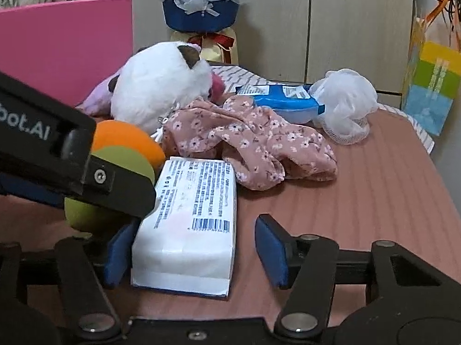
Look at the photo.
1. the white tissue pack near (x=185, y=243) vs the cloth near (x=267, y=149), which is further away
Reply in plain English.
Of the white tissue pack near (x=185, y=243) and the cloth near (x=267, y=149), the one with the larger depth is the cloth.
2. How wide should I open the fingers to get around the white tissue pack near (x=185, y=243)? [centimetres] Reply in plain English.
Side to side, the width of the white tissue pack near (x=185, y=243) is about 3.6 cm.
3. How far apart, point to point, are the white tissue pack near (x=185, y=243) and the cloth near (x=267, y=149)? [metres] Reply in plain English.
The estimated distance from the cloth near (x=267, y=149) to the white tissue pack near (x=185, y=243) is 0.096 m.
